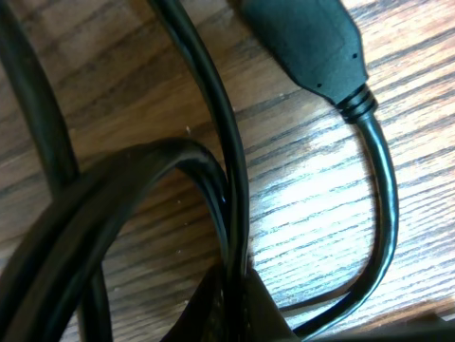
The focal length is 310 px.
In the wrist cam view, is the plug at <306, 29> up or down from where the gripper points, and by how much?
71 millimeters up.
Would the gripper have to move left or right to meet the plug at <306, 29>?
Right.
